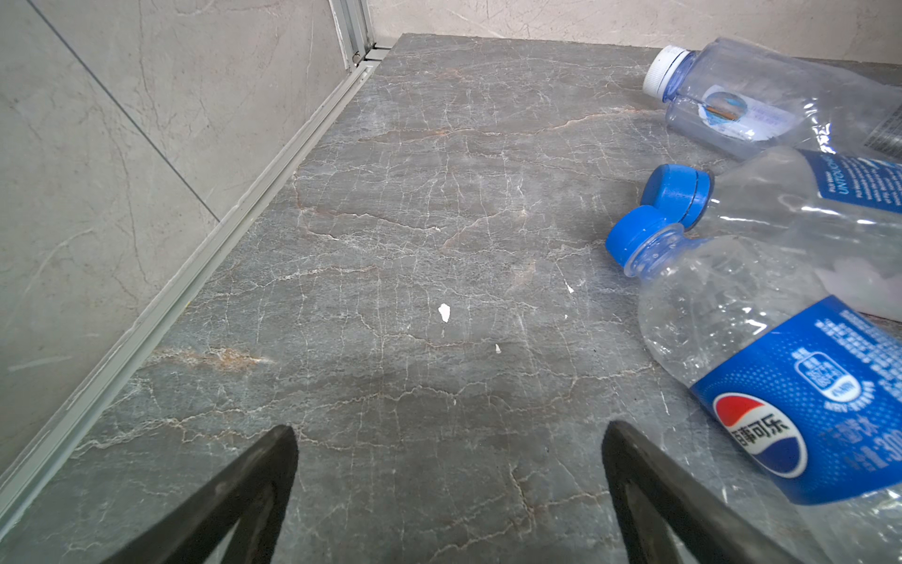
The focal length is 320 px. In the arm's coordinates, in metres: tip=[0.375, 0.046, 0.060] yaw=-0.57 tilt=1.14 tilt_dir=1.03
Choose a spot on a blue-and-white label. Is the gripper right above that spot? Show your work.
Blue-and-white label: pixel (803, 396)
Going straight down, the gripper lands at: (454, 474)
Error right in the image ≈ 0.116 m
Error up in the image ≈ 0.014 m
Image right, in the arm's axes = (cos(yaw), sin(yaw)) = (cos(-0.57), sin(-0.57)) = (0.842, -0.540)
Image up, in the arm's axes = (-sin(yaw), cos(yaw)) = (0.540, 0.842)
Move = error right × image right + error up × image up = 0.116 × (0.842, -0.540) + 0.014 × (0.540, 0.842) = (0.105, -0.051) m
Goal = tip + move = (0.375, 0.046) + (0.105, -0.051) = (0.480, -0.005) m
Distance to move = √(0.105² + (-0.051)²) = 0.117 m
Lined up (within 0.02 m)? 0.117 ≥ 0.02, so no
